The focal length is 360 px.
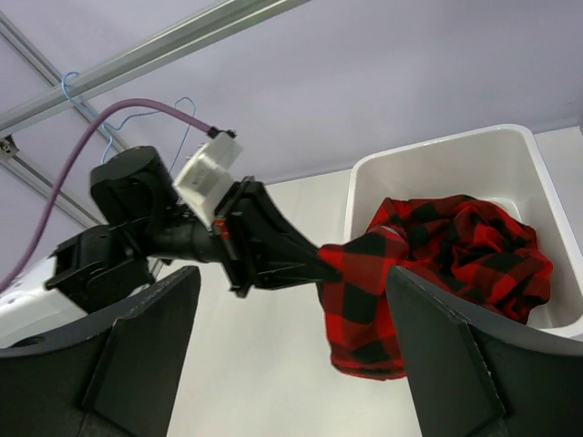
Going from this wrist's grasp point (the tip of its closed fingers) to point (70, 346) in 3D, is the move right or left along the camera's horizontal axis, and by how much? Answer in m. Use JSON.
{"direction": "left", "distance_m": 0.041}

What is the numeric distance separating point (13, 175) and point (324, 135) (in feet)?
2.225

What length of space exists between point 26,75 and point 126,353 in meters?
1.025

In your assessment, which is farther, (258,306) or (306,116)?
(306,116)

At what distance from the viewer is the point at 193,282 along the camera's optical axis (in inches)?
5.56

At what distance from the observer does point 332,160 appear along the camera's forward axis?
948mm

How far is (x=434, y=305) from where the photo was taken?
0.097 metres

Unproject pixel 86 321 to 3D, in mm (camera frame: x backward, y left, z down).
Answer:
(-88, 52, 25)

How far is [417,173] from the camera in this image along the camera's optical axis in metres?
0.644

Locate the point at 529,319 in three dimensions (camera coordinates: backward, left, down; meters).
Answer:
(-0.498, -0.331, 0.136)

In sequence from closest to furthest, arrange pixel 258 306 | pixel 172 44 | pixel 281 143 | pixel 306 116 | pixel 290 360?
pixel 172 44, pixel 290 360, pixel 258 306, pixel 306 116, pixel 281 143

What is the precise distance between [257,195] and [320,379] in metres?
0.401

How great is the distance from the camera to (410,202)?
0.662 metres

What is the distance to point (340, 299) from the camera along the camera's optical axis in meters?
0.354

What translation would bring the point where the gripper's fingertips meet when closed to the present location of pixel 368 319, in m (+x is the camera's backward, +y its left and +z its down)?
(-0.194, -0.072, 0.074)

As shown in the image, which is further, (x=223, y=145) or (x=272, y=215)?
(x=272, y=215)

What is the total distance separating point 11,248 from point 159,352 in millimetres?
882

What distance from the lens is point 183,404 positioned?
67.9 centimetres

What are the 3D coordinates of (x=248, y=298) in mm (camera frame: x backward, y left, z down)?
(-779, 102, 165)

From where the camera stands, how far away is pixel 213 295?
2.730 ft

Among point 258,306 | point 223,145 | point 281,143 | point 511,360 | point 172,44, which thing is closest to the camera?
point 511,360

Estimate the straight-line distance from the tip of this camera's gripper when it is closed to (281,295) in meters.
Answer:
0.610

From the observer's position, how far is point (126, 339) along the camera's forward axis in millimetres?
86

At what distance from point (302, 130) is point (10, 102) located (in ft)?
2.213

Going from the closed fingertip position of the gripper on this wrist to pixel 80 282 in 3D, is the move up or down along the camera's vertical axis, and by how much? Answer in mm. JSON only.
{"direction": "down", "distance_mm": 37}

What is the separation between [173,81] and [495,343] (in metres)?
0.916

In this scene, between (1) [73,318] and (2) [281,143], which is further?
(2) [281,143]
